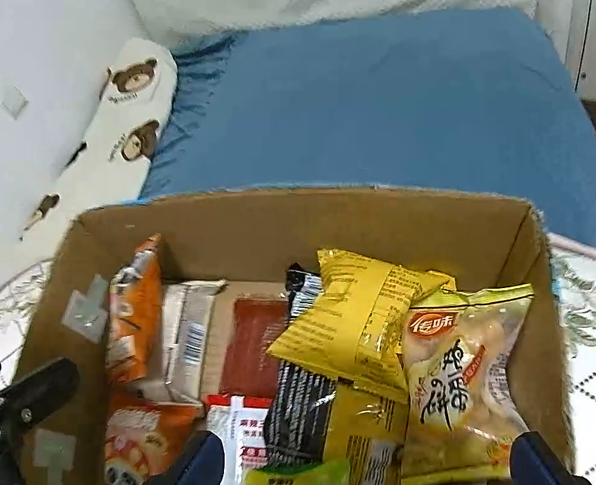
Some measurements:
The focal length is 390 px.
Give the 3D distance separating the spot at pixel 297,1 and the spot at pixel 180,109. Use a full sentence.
A string stretched from the spot at pixel 297,1 to the spot at pixel 180,109 would measure 63.1 cm.
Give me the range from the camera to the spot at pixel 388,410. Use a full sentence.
By my estimate, the spot at pixel 388,410 is 23.1 cm from the camera.
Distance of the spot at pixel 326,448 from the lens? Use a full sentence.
The spot at pixel 326,448 appears at a camera distance of 22.8 cm.
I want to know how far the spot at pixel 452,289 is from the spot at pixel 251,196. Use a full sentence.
The distance separating the spot at pixel 452,289 and the spot at pixel 251,196 is roughly 14.9 cm.
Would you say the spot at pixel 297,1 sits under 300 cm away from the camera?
yes
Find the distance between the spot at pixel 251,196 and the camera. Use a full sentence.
The estimated depth of the spot at pixel 251,196 from the camera is 25.5 cm.
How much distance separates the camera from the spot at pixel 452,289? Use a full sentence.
From where the picture was taken, the spot at pixel 452,289 is about 25.8 cm away.
